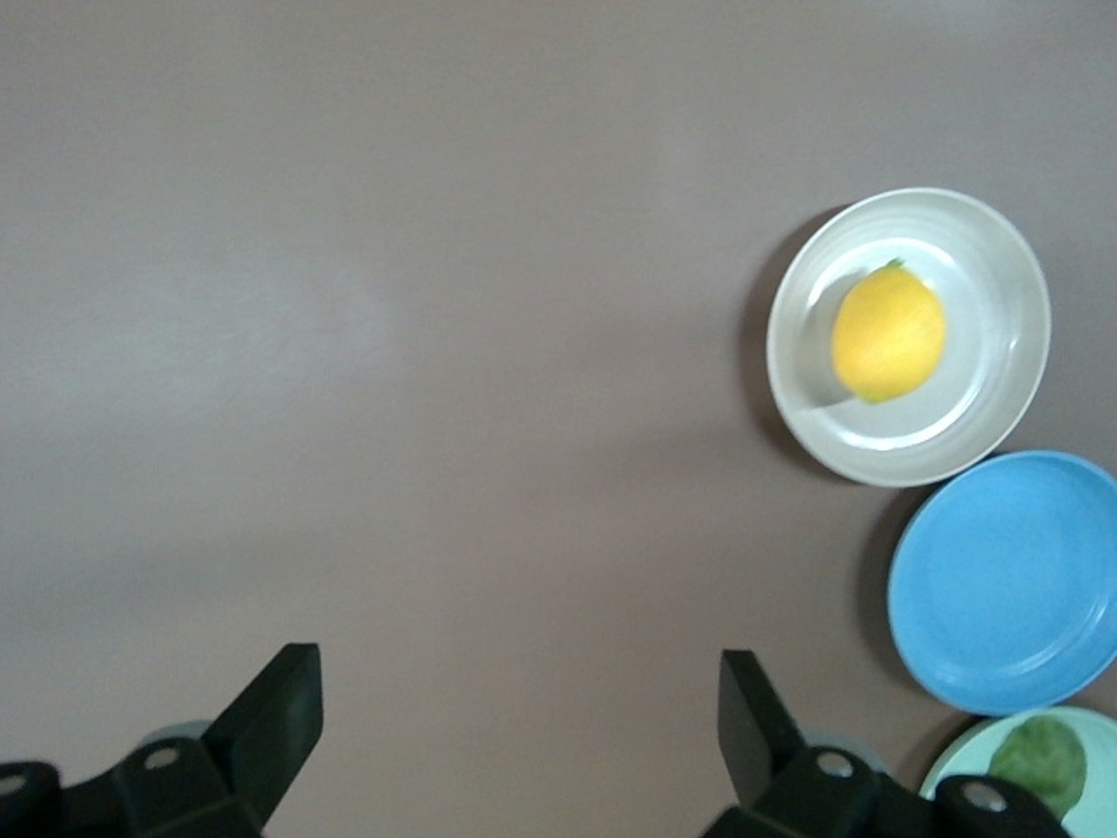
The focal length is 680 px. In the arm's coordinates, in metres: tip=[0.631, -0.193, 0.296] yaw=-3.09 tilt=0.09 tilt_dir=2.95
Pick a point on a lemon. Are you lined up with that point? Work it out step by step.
Lemon: pixel (890, 323)
Where the gripper would land: (510, 470)
Error right in the image ≈ 0.232 m
Error up in the image ≈ 0.092 m
Image right, in the arm's axes = (cos(yaw), sin(yaw)) = (cos(-3.09), sin(-3.09)) = (-0.999, -0.052)
Image up, in the arm's axes = (-sin(yaw), cos(yaw)) = (0.052, -0.999)
Move = error right × image right + error up × image up = 0.232 × (-0.999, -0.052) + 0.092 × (0.052, -0.999) = (-0.227, -0.104) m
Goal = tip + move = (0.631, -0.193) + (-0.227, -0.104) = (0.404, -0.297) m
Distance to move = √((-0.227)² + (-0.104)²) = 0.250 m
Lined up (within 0.02 m)? 0.250 ≥ 0.02, so no
